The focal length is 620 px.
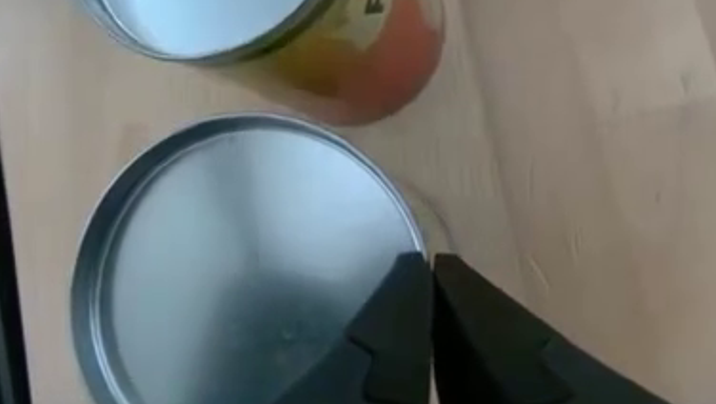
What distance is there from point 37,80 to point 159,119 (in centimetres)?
6.2

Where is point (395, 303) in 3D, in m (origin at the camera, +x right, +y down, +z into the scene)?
(0.005, 0.013, 0.079)

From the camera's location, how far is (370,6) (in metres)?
0.14

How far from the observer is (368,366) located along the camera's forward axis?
0.06m

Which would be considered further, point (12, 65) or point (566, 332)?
point (12, 65)

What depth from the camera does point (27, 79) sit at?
25.6 centimetres

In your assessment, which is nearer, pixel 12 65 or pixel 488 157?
pixel 488 157

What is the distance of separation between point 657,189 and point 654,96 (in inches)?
1.39

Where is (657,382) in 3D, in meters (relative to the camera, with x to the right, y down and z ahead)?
(0.110, 0.066, 0.223)

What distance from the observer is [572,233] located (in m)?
0.23

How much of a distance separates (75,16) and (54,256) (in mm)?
97

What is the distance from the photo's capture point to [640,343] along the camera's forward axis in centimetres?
22.5

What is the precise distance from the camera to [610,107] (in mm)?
229

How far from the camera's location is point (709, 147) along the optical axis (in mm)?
219

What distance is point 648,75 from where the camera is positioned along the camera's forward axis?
0.23 metres

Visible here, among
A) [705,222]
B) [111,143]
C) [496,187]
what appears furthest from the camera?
[111,143]

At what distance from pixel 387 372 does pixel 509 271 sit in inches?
5.59

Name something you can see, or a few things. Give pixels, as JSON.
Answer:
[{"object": "silver-topped can", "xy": [248, 269]}]
